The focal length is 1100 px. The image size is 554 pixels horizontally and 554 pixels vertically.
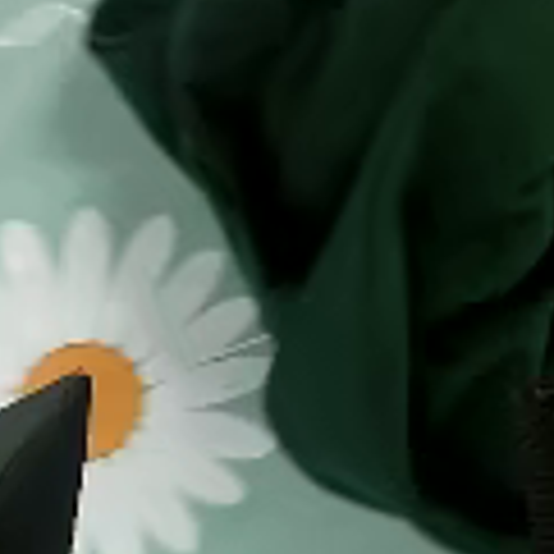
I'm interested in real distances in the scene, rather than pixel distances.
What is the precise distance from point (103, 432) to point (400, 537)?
0.108 m

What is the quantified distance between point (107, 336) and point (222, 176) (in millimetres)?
61

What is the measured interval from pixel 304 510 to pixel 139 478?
0.183 ft

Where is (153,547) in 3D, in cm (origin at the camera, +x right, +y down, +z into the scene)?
(-3.9, 8.6, 35.5)

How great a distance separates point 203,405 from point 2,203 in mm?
88

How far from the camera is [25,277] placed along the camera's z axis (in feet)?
1.090

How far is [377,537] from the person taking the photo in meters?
0.371

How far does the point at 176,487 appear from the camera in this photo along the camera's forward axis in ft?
1.159

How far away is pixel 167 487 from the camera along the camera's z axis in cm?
35.3

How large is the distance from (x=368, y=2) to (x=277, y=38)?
30mm

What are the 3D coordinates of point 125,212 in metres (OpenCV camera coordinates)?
(-0.046, -0.020, 0.336)

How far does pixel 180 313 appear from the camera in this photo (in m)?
0.344

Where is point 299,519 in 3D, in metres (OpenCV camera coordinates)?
(0.008, 0.080, 0.364)

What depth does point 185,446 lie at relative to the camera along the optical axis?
352 mm

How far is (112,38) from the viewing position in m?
0.325

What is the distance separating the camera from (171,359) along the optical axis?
1.135 ft

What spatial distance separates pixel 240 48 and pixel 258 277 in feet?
0.230

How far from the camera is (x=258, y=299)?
34.7cm
